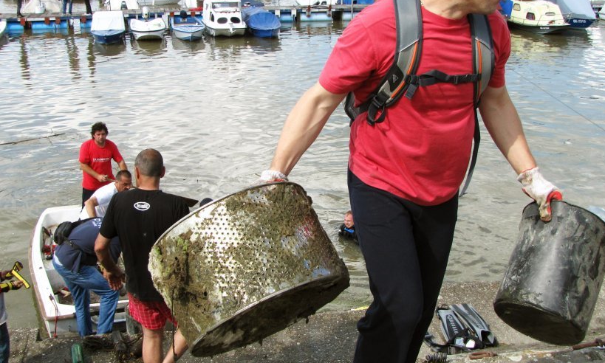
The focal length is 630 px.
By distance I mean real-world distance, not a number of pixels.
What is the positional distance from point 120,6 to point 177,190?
25519 mm

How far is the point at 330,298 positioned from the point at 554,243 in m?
0.97

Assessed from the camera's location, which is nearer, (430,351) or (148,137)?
(430,351)

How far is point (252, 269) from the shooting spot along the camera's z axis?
234cm

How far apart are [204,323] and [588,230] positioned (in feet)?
5.30

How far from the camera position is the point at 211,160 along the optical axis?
12.5 meters

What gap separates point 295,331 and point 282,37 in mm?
25192

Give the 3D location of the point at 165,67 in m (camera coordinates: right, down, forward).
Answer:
(-4.88, -4.05, 22.21)

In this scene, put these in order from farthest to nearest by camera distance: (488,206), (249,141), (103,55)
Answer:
(103,55)
(249,141)
(488,206)

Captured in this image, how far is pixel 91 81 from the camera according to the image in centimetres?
1989

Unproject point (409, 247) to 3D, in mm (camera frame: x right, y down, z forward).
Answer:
(402, 248, 2362)

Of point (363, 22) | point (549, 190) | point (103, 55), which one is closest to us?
point (363, 22)

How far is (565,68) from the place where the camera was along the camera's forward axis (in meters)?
21.5

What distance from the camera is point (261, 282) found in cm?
233

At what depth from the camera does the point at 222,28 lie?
27.8 meters

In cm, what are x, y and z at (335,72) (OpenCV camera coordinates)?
(12, -39, 226)

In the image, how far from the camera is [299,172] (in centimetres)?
1176

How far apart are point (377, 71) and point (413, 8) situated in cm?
26

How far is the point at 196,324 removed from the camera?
2437mm

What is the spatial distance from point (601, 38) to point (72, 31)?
80.6ft

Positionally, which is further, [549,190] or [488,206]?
[488,206]

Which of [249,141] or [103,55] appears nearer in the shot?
[249,141]

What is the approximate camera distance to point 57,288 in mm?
6969
